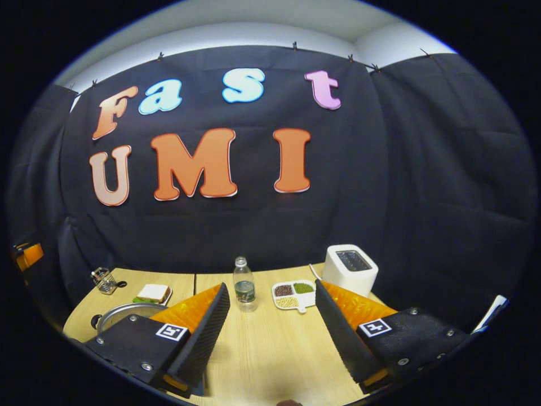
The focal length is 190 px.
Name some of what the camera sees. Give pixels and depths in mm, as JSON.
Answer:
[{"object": "bottle", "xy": [245, 286], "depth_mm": 433}, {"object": "toaster", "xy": [350, 268], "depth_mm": 444}]

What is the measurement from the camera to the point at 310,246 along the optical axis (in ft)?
2.74

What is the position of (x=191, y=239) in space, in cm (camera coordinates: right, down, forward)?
(-34.3, 17.7, 71.3)

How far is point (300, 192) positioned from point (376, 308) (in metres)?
0.72

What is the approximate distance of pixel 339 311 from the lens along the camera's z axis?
3.22 inches

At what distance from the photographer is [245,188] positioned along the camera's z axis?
0.73 metres

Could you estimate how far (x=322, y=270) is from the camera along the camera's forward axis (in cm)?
69.4

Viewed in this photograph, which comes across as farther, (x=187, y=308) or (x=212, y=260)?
(x=212, y=260)

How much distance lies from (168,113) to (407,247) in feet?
4.46

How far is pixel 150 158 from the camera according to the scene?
24.82 inches

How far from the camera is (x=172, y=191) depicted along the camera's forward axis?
26.22 inches

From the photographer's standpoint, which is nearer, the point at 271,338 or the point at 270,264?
the point at 271,338

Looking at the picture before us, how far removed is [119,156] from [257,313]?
0.92m

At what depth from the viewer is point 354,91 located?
768 mm

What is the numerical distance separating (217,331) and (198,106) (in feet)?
2.82

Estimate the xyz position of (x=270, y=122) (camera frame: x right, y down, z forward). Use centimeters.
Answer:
(0.2, -40.2, 71.8)

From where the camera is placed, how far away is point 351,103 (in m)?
0.78

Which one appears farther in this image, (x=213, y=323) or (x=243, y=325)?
(x=243, y=325)
